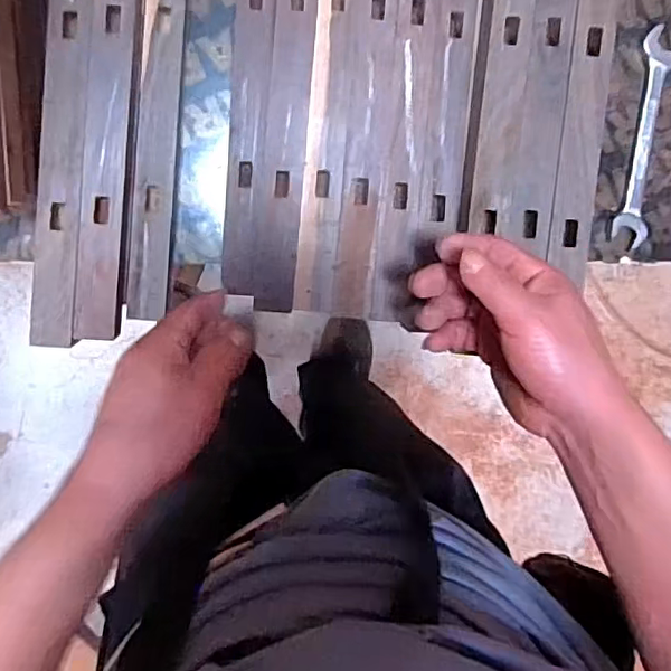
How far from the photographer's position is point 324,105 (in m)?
0.458

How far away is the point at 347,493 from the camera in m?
0.412

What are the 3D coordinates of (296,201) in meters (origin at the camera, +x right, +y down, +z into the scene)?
(-0.029, -0.101, 0.471)

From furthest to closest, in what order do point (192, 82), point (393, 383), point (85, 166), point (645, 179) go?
point (393, 383)
point (645, 179)
point (192, 82)
point (85, 166)

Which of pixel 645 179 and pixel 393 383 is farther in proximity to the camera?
pixel 393 383

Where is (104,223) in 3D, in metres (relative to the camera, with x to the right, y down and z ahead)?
(-0.170, -0.084, 0.462)

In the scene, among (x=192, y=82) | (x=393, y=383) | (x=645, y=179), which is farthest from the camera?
(x=393, y=383)

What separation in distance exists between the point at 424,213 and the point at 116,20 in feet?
0.867

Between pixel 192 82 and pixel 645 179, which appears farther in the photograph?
pixel 645 179

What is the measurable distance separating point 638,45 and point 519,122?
0.586ft

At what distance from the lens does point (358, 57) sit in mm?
455

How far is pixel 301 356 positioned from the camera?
1296 mm

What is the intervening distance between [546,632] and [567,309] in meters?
0.183

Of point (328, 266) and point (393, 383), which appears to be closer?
point (328, 266)

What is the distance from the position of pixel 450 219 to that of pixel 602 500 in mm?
218

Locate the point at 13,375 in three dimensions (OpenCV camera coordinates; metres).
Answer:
(-0.629, 0.071, 1.258)

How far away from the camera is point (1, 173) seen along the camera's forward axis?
0.382 metres

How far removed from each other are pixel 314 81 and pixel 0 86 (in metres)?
0.210

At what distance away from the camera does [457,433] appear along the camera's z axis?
1.349 meters

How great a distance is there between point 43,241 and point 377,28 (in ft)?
0.945

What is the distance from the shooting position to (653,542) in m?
0.362

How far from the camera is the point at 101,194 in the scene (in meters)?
0.456

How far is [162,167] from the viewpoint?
1.605 feet
